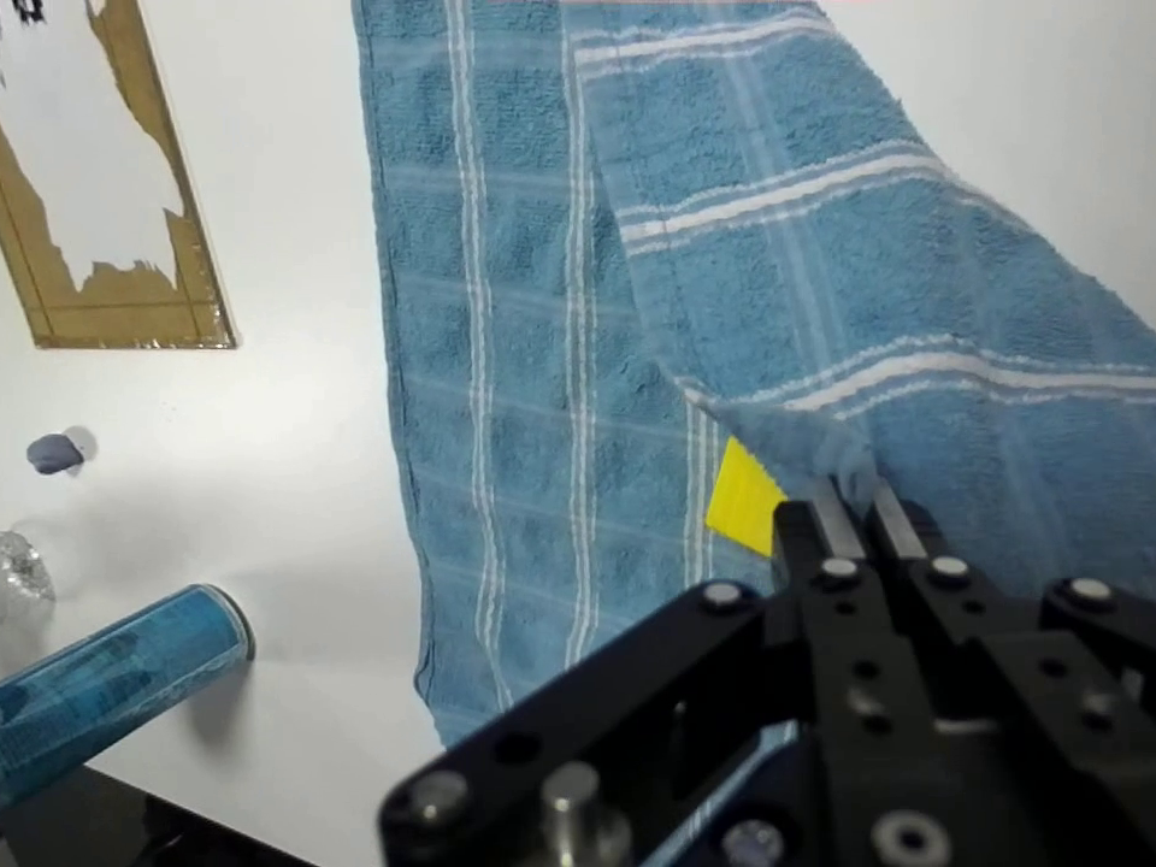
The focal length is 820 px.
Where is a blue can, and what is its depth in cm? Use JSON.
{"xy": [96, 700], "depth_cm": 48.3}
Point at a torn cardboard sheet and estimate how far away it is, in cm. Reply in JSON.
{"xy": [131, 316], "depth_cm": 50.1}
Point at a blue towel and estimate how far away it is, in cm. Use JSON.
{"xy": [469, 301], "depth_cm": 37.9}
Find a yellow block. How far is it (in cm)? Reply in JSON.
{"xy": [742, 499], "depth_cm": 28.5}
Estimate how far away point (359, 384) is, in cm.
43.1
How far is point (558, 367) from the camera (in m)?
0.36
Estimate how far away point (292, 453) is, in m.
0.48
